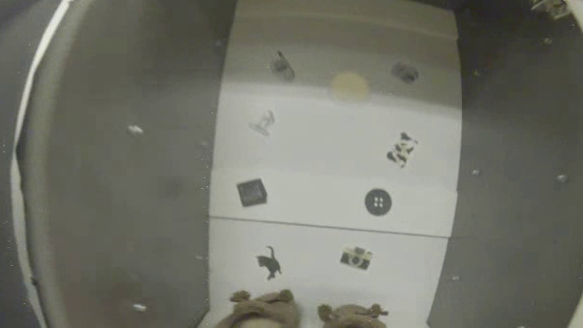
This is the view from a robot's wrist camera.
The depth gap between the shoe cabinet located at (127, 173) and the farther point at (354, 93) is 214 mm.
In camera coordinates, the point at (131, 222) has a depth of 216 mm.
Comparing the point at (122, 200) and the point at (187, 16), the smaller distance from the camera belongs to the point at (122, 200).
